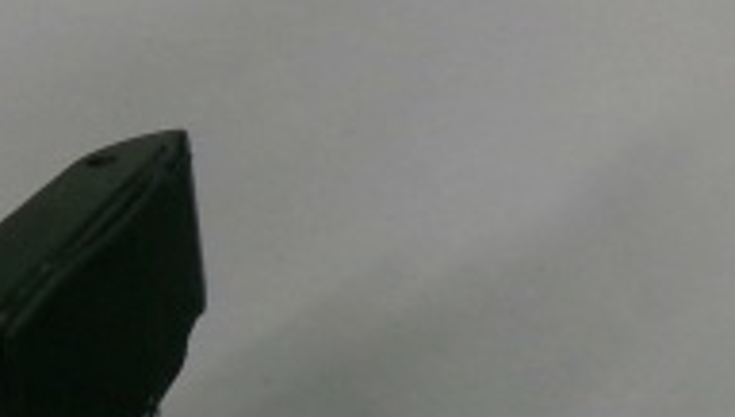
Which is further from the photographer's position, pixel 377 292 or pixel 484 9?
pixel 484 9

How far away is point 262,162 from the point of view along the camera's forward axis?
151 millimetres

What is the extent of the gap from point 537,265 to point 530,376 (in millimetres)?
19

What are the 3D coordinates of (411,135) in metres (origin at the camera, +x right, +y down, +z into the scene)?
(0.008, -0.014, 0.153)

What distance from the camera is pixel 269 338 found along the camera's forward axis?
136 millimetres

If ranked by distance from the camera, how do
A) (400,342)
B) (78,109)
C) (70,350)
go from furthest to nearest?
(78,109) > (400,342) > (70,350)

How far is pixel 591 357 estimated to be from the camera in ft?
0.438

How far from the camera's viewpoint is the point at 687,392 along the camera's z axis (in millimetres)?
130

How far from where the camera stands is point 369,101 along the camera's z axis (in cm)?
15.7

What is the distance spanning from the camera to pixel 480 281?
5.50 inches

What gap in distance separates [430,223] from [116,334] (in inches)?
2.89

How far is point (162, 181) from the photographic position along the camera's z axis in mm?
89

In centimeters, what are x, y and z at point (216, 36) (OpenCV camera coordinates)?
(-2.9, -3.4, 16.4)

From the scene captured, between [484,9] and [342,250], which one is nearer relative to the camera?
[342,250]

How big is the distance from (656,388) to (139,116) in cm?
10.1

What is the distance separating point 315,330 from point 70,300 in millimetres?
67

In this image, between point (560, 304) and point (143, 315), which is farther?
point (560, 304)

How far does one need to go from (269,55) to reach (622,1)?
74 mm

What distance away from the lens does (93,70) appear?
0.527 ft

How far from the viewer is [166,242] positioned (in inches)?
3.54

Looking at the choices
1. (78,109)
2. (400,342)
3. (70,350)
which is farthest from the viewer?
(78,109)

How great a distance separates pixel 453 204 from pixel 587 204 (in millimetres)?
24

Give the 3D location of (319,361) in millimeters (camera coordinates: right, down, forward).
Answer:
(-7, 23, 134)
